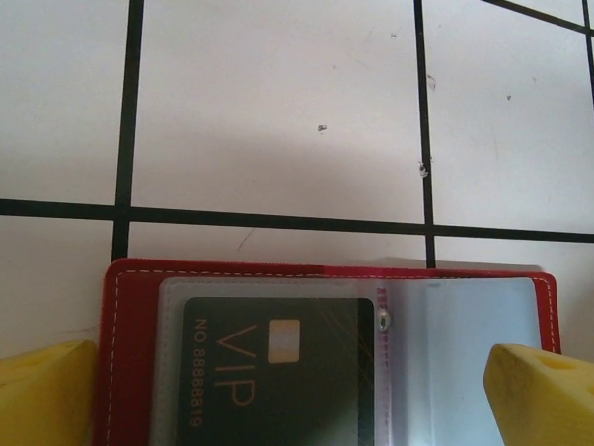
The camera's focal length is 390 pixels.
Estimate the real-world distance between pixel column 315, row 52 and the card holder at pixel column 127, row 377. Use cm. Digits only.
11.1
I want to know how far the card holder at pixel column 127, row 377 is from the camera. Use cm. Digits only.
9.0
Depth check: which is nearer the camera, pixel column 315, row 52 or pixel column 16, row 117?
pixel column 16, row 117
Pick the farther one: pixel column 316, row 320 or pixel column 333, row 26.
pixel column 333, row 26
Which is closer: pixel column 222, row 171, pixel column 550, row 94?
pixel column 222, row 171
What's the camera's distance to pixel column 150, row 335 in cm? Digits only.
9.4
